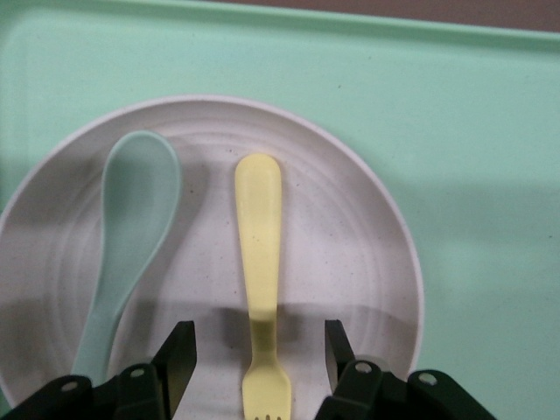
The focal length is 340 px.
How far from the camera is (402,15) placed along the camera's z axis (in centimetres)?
16.6

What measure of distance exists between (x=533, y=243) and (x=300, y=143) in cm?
13.5

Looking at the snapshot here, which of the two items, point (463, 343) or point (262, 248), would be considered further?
point (463, 343)

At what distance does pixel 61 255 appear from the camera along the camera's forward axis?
168mm

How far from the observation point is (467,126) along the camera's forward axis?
0.171m

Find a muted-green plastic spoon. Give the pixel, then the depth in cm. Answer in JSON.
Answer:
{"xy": [132, 227], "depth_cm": 16.3}

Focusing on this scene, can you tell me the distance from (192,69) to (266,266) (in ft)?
0.337

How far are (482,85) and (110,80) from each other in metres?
0.186

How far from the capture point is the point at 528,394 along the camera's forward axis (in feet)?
0.612

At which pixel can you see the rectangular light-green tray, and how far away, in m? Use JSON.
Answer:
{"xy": [472, 175], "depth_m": 0.174}

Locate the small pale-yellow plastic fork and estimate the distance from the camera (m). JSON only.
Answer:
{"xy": [260, 263], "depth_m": 0.161}

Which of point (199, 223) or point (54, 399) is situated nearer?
point (54, 399)

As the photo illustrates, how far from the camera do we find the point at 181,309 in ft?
0.575

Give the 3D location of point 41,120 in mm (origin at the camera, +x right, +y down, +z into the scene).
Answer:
(-120, -46, 168)

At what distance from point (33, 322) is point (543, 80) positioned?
0.282 m

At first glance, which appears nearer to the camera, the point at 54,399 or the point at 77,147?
the point at 54,399

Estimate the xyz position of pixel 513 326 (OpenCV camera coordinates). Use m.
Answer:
(0.126, 0.063, 0.183)

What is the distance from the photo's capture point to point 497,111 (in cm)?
17.0

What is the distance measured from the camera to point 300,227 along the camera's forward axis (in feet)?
0.566

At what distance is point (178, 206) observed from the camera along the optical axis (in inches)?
6.45
